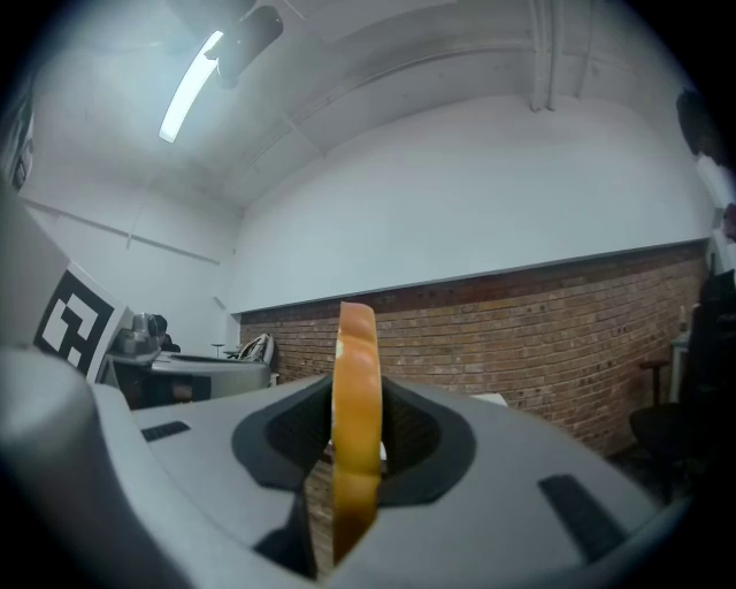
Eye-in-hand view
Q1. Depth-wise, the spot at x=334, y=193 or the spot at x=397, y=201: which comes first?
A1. The spot at x=397, y=201

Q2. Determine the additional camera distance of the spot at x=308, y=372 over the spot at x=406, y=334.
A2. 288 mm

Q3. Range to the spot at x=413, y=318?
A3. 1071 mm

